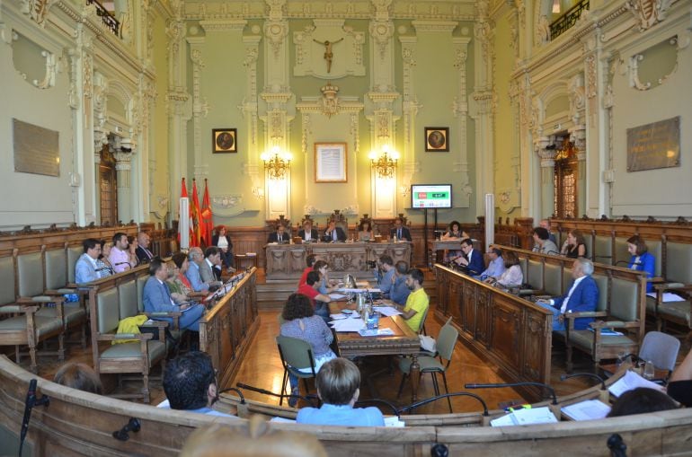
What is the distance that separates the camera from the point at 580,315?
4.88 m

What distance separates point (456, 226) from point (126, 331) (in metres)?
8.68

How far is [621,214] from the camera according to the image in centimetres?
794

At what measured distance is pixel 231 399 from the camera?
103 inches

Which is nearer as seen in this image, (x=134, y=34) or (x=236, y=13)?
(x=134, y=34)

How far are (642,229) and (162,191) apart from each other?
10021 mm

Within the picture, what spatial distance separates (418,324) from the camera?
16.3 feet

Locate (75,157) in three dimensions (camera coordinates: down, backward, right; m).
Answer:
(-1.11, -7.75, -4.25)

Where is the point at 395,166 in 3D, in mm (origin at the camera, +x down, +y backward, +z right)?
(-1604, -12766, 1290)

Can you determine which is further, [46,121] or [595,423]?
[46,121]

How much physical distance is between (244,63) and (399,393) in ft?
34.2

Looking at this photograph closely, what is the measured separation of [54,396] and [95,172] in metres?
7.76

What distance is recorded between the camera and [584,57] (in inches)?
337

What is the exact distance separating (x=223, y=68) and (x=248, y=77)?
2.26 feet

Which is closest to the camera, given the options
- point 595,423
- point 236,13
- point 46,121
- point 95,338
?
point 595,423

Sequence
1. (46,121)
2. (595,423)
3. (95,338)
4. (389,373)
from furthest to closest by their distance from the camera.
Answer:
(46,121)
(389,373)
(95,338)
(595,423)

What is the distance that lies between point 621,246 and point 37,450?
25.5 feet

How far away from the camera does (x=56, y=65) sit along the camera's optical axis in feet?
23.4

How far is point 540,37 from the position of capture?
1017 cm

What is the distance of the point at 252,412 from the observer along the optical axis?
2.51 meters

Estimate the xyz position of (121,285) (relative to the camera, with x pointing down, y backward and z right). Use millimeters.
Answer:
(571, -4977, -2261)

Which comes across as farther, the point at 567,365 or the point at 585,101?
the point at 585,101

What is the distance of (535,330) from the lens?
14.7 ft
